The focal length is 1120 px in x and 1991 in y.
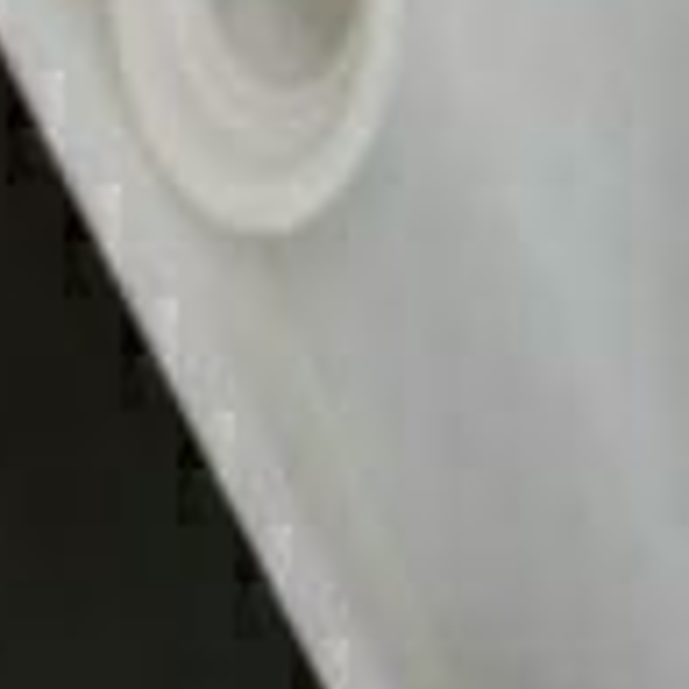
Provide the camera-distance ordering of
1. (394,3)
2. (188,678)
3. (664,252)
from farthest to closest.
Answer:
1. (188,678)
2. (664,252)
3. (394,3)

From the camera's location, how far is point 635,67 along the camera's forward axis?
15.5 cm

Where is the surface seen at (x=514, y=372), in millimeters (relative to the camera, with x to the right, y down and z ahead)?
(25, 3, 166)

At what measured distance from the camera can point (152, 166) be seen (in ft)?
0.459

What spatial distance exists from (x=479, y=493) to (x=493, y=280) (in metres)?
0.019

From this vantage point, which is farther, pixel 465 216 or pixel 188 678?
pixel 188 678

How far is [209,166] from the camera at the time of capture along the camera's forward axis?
0.137 m

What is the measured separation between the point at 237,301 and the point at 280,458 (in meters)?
0.015

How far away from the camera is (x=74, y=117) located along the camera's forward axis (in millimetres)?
138

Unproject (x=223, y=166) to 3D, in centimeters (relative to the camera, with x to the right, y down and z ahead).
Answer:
(-1.4, -1.2, 13.7)

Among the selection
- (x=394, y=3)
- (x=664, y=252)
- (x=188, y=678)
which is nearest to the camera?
(x=394, y=3)

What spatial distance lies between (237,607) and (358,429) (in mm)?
26

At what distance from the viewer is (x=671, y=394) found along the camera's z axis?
0.540 feet

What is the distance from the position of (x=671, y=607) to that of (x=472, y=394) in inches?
1.47

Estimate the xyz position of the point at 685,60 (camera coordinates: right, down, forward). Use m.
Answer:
(0.048, -0.023, 0.155)

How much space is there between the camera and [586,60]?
0.511 ft

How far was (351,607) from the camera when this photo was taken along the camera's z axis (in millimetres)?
147

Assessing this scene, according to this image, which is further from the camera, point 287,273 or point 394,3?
point 287,273

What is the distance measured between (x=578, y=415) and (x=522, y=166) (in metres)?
0.024

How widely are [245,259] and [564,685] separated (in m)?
0.062

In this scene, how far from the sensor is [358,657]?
0.483 ft

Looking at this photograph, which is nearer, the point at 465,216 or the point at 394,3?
the point at 394,3

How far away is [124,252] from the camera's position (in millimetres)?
139
